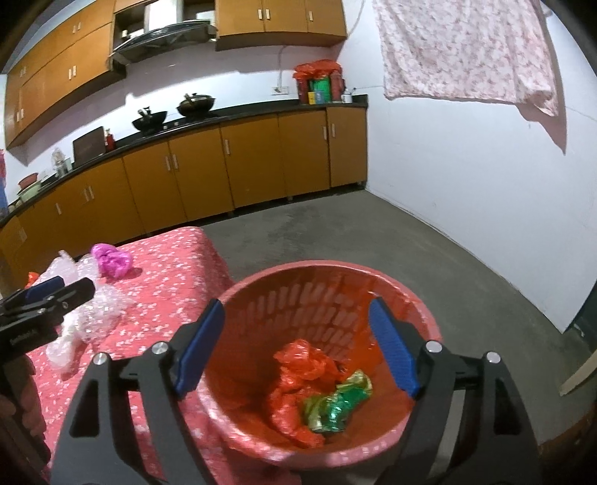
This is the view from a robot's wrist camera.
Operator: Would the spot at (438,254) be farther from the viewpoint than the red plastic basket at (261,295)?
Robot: Yes
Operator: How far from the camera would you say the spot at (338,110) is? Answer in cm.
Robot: Estimated at 151.1 cm.
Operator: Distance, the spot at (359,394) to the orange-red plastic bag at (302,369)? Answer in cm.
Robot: About 9.9 cm apart.
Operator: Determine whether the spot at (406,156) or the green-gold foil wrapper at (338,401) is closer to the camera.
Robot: That would be the green-gold foil wrapper at (338,401).
